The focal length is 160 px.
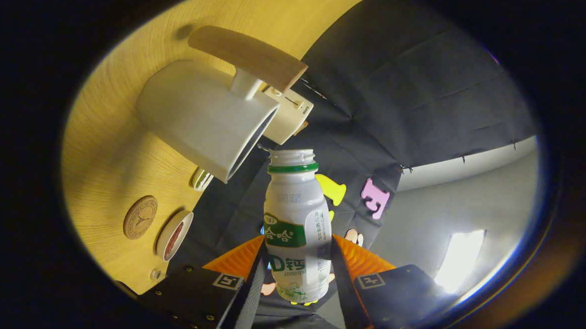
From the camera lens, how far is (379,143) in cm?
130.1

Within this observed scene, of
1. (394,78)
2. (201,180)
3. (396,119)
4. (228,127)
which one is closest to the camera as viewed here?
(228,127)

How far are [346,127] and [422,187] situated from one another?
1.571m

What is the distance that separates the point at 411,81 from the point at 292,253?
1.137 metres

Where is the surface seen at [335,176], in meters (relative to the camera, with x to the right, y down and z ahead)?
(0.280, 0.090, 1.042)

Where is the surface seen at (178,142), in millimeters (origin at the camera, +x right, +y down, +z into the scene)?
(-76, -18, 88)

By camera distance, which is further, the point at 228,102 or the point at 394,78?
the point at 394,78

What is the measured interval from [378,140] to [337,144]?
0.438 metres

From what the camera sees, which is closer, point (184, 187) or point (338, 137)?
point (184, 187)

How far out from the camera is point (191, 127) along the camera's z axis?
86 millimetres

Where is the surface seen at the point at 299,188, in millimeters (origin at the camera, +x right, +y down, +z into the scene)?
(4, 18, 105)

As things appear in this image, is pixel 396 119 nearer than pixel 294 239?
No

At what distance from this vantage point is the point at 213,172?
0.100 meters

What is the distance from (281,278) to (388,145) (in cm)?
142.4

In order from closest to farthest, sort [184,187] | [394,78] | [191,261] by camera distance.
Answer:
[184,187] → [191,261] → [394,78]

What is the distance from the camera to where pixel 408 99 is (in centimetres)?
80.4

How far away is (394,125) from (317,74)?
71.5 centimetres

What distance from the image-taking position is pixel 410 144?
111.8 centimetres

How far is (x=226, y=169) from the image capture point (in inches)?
3.71

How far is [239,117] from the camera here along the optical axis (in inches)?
3.61

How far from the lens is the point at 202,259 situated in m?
0.585

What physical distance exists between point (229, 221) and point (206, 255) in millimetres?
259

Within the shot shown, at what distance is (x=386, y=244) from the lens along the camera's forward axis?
1.553m
